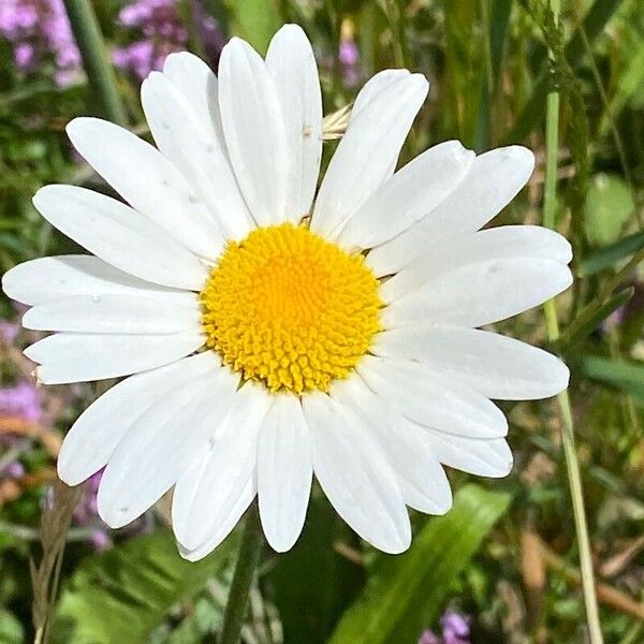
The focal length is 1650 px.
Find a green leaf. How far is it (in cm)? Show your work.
Position in the image: (421, 573)
Endpoints: (354, 642), (496, 494)
Span in pixels = √((496 − 354)² + (642 − 494)²) = 205 px
Actual span ≈ 2.2 cm
Distance from the camera = focal length × actual span / span in pixels = 1650 × 2.2 / 205 = 17.7 cm
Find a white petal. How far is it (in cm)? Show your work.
Position in the image: (298, 113)
Endpoints: (290, 25), (307, 214)
Span in pixels = √((307 − 290)² + (214 − 25)²) = 190 px
Actual span ≈ 1.8 cm
Distance from the camera = focal length × actual span / span in pixels = 1650 × 1.8 / 190 = 15.6 cm
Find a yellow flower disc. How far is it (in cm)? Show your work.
Position in the image: (290, 309)
Endpoints: (204, 288), (376, 331)
Span in pixels = √((376 − 204)² + (331 − 288)²) = 177 px
Actual span ≈ 1.7 cm
Distance from the camera = focal length × actual span / span in pixels = 1650 × 1.7 / 177 = 15.8 cm
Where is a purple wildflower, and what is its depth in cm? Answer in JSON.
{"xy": [349, 55], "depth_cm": 24.2}
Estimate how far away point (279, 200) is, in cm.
16.0
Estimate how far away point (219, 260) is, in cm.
15.9
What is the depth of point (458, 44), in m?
0.193
